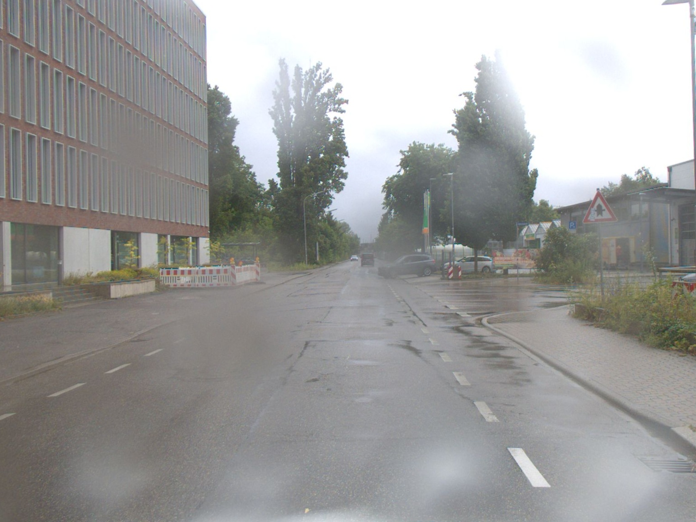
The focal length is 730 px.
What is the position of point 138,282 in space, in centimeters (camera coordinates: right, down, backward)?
(-1096, 107, -3917)

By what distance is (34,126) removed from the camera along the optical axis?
3429 centimetres

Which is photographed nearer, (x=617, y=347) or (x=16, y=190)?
(x=617, y=347)

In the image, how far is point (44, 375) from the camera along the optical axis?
1222cm

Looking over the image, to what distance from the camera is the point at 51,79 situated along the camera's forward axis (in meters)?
35.7

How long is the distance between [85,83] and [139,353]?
2893 centimetres

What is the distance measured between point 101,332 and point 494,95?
3387 centimetres

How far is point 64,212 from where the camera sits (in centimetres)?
3711

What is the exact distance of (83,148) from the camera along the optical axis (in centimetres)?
3924

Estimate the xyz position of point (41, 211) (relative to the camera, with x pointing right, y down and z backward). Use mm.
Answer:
(-14170, -2182, -34714)

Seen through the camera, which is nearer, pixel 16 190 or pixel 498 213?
pixel 16 190

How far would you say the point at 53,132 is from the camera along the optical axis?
36084 mm

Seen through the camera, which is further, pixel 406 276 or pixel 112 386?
pixel 406 276

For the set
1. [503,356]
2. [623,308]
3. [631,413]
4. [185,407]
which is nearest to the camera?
[631,413]

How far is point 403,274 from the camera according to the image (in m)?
54.1

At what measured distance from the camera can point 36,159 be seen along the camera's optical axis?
34.3 m

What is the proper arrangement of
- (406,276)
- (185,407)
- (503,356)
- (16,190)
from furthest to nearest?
(406,276)
(16,190)
(503,356)
(185,407)

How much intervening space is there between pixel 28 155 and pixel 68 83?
5.76 meters

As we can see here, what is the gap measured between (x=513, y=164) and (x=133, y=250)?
2364 cm

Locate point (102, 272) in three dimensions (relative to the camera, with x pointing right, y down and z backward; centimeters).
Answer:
(-1363, 59, -4166)

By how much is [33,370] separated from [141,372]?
7.96 ft

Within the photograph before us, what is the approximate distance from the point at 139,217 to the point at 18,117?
1497 centimetres

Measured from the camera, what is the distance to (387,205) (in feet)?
246
